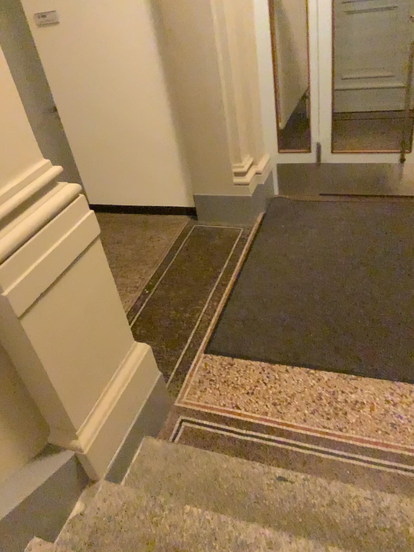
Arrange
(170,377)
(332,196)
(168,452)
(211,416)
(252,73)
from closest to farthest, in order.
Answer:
(168,452) < (211,416) < (170,377) < (252,73) < (332,196)

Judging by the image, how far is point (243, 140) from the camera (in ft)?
12.7

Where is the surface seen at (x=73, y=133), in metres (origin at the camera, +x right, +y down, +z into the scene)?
(-1.23, -1.26, 4.24)

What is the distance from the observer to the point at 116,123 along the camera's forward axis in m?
3.99

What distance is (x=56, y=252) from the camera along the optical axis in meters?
1.61

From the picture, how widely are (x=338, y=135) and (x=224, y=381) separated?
2804 mm

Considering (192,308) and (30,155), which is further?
(192,308)

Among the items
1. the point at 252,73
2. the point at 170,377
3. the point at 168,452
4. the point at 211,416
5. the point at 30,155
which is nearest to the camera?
the point at 30,155

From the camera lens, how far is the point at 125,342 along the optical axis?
218cm

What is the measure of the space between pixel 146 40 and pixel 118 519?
317 centimetres

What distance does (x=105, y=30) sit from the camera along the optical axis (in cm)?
352

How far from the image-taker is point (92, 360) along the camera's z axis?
6.26 feet

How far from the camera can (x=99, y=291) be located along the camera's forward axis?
6.36ft

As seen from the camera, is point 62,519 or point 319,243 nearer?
point 62,519

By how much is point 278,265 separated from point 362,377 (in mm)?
1182

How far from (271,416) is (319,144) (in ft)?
8.15

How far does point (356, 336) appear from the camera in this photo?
276 centimetres

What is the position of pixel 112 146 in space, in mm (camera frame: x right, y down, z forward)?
(-850, -1117, 4152)

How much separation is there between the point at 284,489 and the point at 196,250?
2225 mm

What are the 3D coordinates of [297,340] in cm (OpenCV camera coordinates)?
(56, 43, 281)

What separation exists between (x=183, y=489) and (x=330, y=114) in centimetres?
317

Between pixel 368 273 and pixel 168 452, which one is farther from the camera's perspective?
pixel 368 273

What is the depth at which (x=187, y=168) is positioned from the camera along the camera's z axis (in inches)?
159
